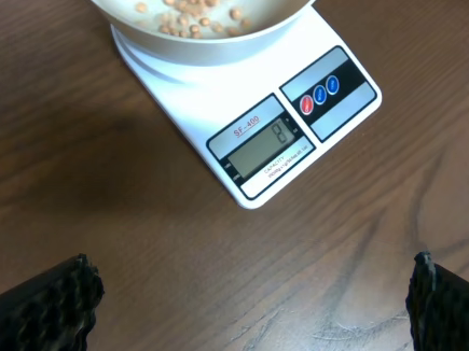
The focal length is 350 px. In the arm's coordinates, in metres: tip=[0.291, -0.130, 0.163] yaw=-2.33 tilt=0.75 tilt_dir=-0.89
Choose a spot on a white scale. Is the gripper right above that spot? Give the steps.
White scale: at (262, 110)
Spot straight below the gripper: (227, 266)
Gap right in the image ≈ 0.022 m
Gap up in the image ≈ 0.118 m
Image right, in the arm's axes = (cos(yaw), sin(yaw)) = (cos(-2.33), sin(-2.33)) = (-0.688, -0.725)
Image up, in the arm's axes = (-sin(yaw), cos(yaw)) = (0.725, -0.688)
Move = gap right × image right + gap up × image up = 0.022 × (-0.688, -0.725) + 0.118 × (0.725, -0.688) = (0.070, -0.097) m
New position = tip + move = (0.291, -0.130) + (0.070, -0.097) = (0.361, -0.227) m
Distance to move = √(0.070² + (-0.097)²) = 0.120 m
Lined up (within 0.02 m)? 0.120 ≥ 0.02, so no
